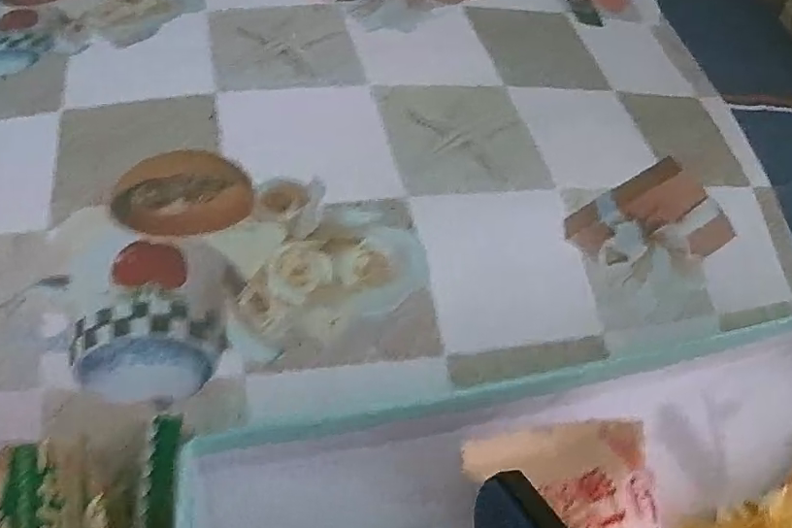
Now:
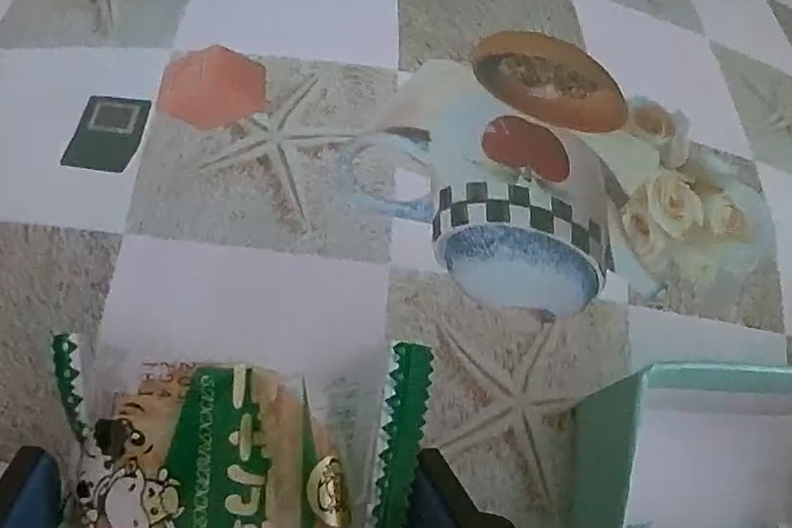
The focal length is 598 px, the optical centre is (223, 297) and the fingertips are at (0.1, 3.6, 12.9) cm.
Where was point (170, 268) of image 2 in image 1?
out of view
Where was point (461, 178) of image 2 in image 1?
[93, 307]
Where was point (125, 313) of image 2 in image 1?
out of view
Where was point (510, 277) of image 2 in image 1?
[133, 378]
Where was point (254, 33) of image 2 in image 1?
out of view
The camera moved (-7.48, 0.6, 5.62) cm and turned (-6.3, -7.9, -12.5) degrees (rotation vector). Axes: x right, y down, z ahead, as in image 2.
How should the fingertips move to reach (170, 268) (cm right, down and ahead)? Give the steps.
In image 1: out of view, so can't triangulate
Depth by eye ~ 14.1 cm
Right of the camera = (x - centre x) * depth / focal length = (170 - 223) * 14.1 / 598 = -1.2 cm
Down from the camera = (y - centre y) * depth / focal length = (268 - 297) * 14.1 / 598 = -0.7 cm
From the fingertips = (right, down, depth) - fingertips = (-1.2, -0.7, 14.1) - (0.1, 3.6, 12.9) = (-1.3, -4.3, 1.2) cm
Between the fingers? no
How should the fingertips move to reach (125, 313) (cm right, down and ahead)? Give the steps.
In image 1: out of view, so can't triangulate
Depth by eye ~ 13.8 cm
Right of the camera = (x - centre x) * depth / focal length = (125 - 223) * 13.8 / 598 = -2.3 cm
Down from the camera = (y - centre y) * depth / focal length = (313 - 297) * 13.8 / 598 = 0.4 cm
From the fingertips = (right, down, depth) - fingertips = (-2.3, 0.4, 13.8) - (0.1, 3.6, 12.9) = (-2.4, -3.2, 0.9) cm
Between the fingers? no
